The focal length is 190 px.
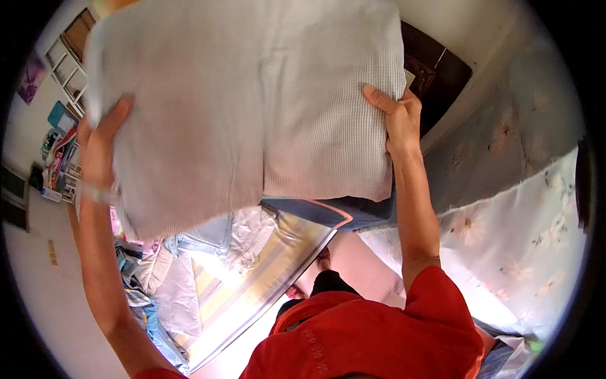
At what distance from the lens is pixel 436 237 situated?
25.2 centimetres

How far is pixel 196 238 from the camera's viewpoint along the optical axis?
698 millimetres

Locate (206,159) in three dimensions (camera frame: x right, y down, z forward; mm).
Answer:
(-134, -39, 267)

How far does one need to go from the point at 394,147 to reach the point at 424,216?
0.117 metres

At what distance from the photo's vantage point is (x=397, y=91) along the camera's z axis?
8.40 inches

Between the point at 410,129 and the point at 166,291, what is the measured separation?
3.504 ft

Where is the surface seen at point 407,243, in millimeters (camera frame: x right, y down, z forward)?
(188, 100, 279)

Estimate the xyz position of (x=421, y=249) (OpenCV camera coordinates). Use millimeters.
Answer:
(207, 107, 259)

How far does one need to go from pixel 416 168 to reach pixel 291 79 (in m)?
0.248

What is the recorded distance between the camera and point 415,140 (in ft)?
0.698

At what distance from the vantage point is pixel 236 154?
316mm

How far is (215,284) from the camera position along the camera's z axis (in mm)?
738

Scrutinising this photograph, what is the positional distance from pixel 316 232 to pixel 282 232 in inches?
5.77

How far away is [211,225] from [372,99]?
725 mm

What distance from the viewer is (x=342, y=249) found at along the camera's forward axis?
48.44 inches

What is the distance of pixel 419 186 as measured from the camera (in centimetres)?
23.2

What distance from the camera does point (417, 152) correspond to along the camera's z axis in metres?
0.218
